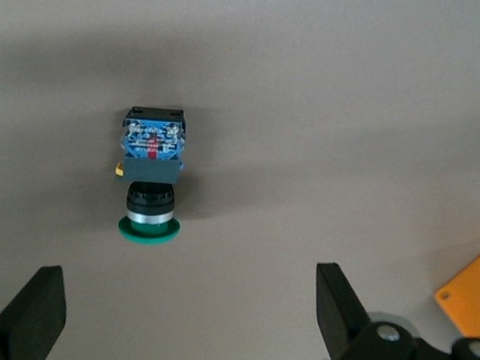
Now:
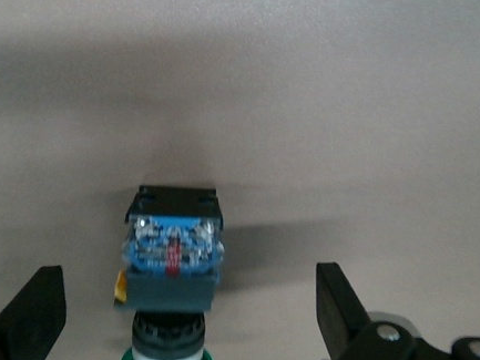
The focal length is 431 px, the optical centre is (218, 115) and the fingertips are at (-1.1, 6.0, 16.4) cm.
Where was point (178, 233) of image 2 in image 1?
[156, 130]
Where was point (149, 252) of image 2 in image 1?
[137, 142]
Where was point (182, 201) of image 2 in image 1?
[160, 114]
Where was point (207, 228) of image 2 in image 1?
[174, 128]
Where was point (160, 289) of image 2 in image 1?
[144, 166]
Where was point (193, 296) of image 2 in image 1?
[165, 172]
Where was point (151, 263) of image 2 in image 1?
[138, 149]
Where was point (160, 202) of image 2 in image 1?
[145, 113]
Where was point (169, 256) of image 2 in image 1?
[149, 145]
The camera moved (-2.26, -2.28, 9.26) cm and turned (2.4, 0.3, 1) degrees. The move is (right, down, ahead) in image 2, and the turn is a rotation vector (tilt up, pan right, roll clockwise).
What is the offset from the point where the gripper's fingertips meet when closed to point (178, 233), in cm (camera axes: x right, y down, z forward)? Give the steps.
Match in image 1: (156, 130)
Lens distortion: small
With the camera's turn undone = (156, 130) rotated by (-2.4, -0.3, -1) degrees = (154, 149)
Shift in y = 149 - 233 = -84 px
Pixels from centre = 149 - 115 = 34 px
Depth = (focal length * move down - pixels from centre * move ahead) / shift = (431 * (-2.28) - 34 * 9.26) / (-84) = (-982.68 - 314.84) / (-84) = -1297.52 / (-84) = 15.4 cm
Right of the camera = (x - centre x) * depth / focal length = (178 - 218) * 15.4 / 431 = -1.4 cm
Down from the camera = (y - centre y) * depth / focal length = (233 - 115) * 15.4 / 431 = 4.2 cm
Offset = (right, down, depth) - fingertips = (-1.4, 4.2, 15.4) - (-1.1, 6.0, 16.4) = (-0.3, -1.8, -1.0) cm
Would the fingertips close on that exact spot? no
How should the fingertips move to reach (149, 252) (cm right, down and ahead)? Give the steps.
Match in image 1: (137, 142)
Lens distortion: small
With the camera's turn undone = (137, 142) rotated by (-2.4, -0.3, -1) degrees = (135, 162)
Shift in y = 162 - 252 = -90 px
Pixels from centre = 162 - 115 = 47 px
Depth = (focal length * move down - pixels from centre * move ahead) / shift = (431 * (-2.28) - 47 * 9.26) / (-90) = (-982.68 - 435.22) / (-90) = -1417.9 / (-90) = 15.8 cm
Right of the camera = (x - centre x) * depth / focal length = (149 - 218) * 15.8 / 431 = -2.5 cm
Down from the camera = (y - centre y) * depth / focal length = (252 - 115) * 15.8 / 431 = 5.0 cm
Offset = (right, down, depth) - fingertips = (-2.5, 5.0, 15.8) - (-1.1, 6.0, 16.4) = (-1.4, -1.0, -0.6) cm
Would the fingertips close on that exact spot? maybe
